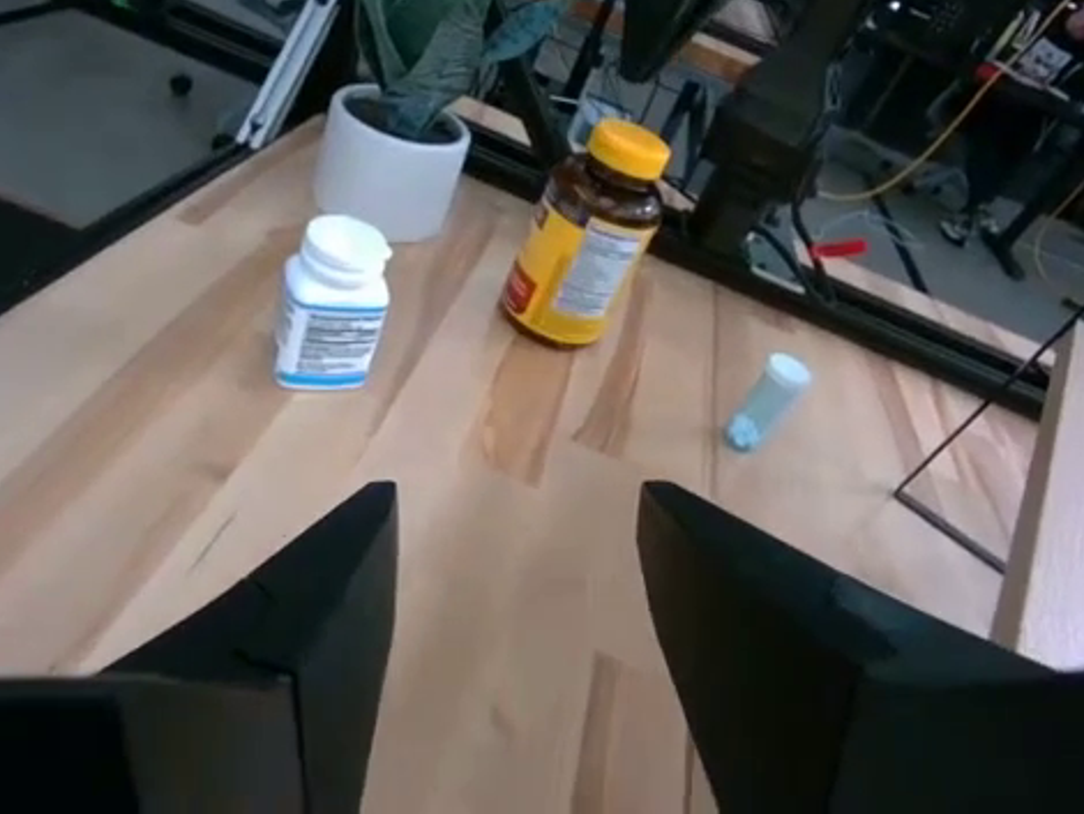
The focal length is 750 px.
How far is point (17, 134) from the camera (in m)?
2.084
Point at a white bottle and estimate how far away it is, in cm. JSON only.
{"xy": [335, 287], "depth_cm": 35.9}
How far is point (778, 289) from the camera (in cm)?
65.5
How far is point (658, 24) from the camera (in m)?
0.354
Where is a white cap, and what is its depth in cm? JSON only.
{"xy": [344, 240], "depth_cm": 36.0}
